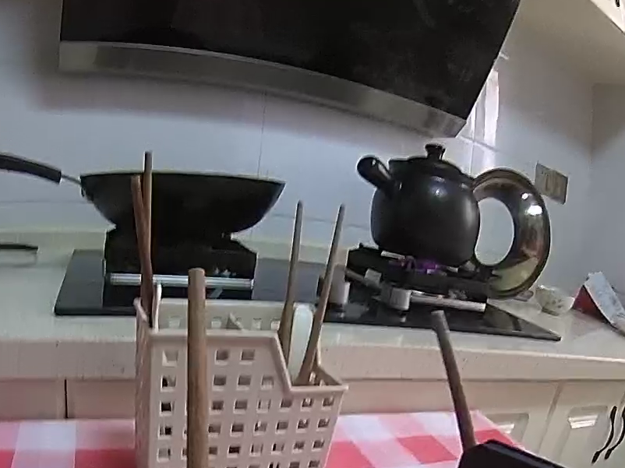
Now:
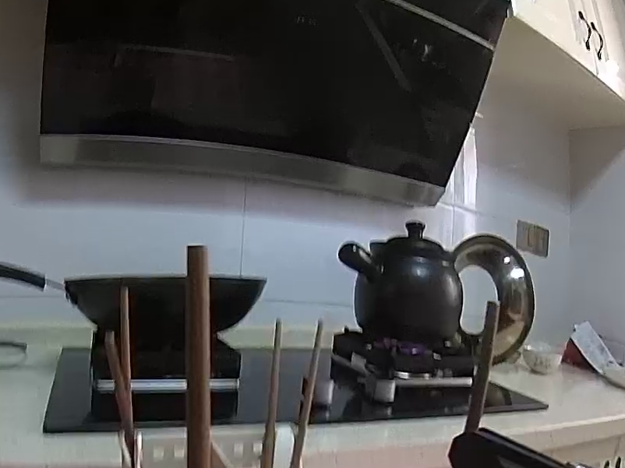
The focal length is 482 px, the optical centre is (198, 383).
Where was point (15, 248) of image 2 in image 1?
[30, 153]
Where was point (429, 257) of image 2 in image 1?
[449, 178]
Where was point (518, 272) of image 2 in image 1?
[536, 209]
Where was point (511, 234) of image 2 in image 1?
[530, 174]
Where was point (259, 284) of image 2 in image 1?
[277, 187]
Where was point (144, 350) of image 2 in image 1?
[159, 245]
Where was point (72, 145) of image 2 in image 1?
[91, 52]
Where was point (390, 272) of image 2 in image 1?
[409, 190]
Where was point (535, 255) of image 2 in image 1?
[553, 200]
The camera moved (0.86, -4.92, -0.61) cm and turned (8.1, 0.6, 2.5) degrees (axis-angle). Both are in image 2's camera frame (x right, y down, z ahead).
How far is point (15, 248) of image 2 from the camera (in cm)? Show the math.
Match in image 1: (30, 153)
Lens distortion: too large to triangulate
Depth by eye ≈ 91.2 cm
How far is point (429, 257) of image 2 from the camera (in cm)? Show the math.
Match in image 1: (449, 178)
Lens distortion: too large to triangulate
Depth by eye ≈ 74.3 cm
